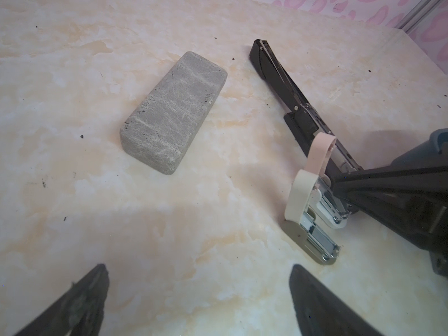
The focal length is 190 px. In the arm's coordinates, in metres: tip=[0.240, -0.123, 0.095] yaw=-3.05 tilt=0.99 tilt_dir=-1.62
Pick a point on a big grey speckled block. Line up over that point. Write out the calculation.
Big grey speckled block: at (173, 113)
Going straight down, the gripper lands at: (173, 278)
Gap right in the image: about -0.013 m
Gap up in the image: about 0.147 m
Image right, in the arm's axes = (cos(yaw), sin(yaw)) = (cos(-3.05), sin(-3.05)) = (-0.996, -0.091)
Image up, in the arm's axes = (-sin(yaw), cos(yaw)) = (0.091, -0.996)
Move = gap right * image right + gap up * image up = -0.013 * (-0.996, -0.091) + 0.147 * (0.091, -0.996) = (0.026, -0.145) m
Target = tip + move = (0.240, -0.123) + (0.026, -0.145) = (0.266, -0.268) m
Distance to move = sqrt(0.026^2 + (-0.145)^2) = 0.147 m
Lined up before moving (within 0.02 m)? 0.147 >= 0.02, so no
